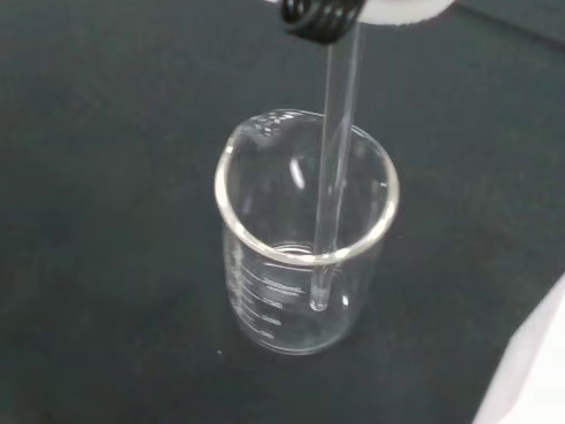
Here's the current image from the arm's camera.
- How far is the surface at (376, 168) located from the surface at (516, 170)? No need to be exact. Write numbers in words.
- fifteen centimetres
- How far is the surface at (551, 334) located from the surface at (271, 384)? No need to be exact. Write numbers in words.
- thirteen centimetres
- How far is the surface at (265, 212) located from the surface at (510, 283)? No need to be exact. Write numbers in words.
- thirteen centimetres
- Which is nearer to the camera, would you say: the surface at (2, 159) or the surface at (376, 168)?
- the surface at (376, 168)
